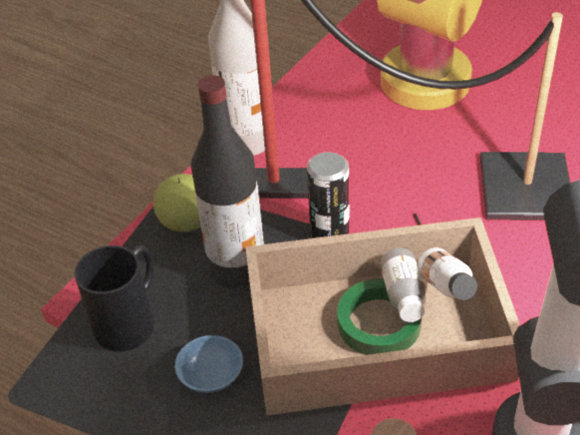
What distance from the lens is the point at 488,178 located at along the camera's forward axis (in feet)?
4.376

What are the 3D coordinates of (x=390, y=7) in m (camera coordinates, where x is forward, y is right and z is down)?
(1.394, 0.147, -0.307)

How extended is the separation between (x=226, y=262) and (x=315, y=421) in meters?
0.238

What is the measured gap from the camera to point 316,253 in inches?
46.81

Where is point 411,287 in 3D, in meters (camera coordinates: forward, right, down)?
(1.122, 0.144, 0.084)

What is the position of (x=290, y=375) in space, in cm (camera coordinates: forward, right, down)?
(104.5, 0.0, 17.5)

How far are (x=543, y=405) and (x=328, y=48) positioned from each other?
0.840 meters

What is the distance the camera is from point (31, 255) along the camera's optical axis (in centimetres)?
241.2

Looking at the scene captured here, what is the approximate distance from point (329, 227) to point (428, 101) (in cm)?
32.8

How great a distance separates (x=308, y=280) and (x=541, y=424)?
371 mm

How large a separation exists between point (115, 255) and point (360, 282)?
30.6 centimetres

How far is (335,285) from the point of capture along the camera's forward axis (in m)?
1.224

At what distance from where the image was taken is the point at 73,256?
240.2 centimetres

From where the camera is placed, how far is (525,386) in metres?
0.923

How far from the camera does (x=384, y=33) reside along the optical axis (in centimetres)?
161.7

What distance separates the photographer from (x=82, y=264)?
1134 mm

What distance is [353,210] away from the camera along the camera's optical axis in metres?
1.324

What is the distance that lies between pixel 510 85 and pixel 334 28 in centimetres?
45.0
